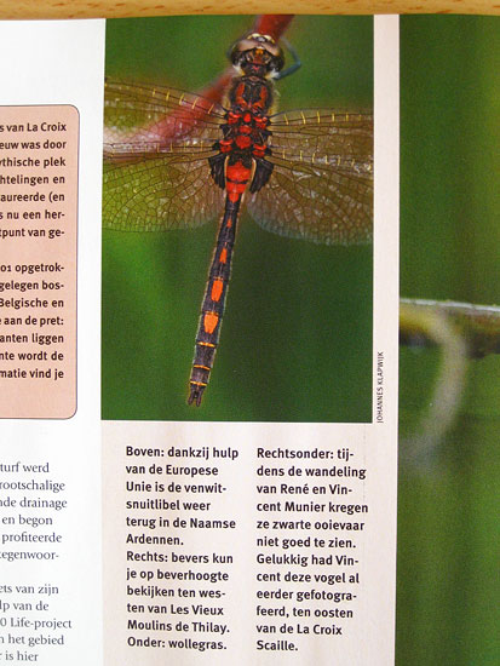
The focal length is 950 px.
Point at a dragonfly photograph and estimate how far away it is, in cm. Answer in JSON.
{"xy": [237, 219], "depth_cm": 26.8}
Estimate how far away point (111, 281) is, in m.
0.27
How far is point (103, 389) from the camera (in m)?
0.27
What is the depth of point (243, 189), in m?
0.27
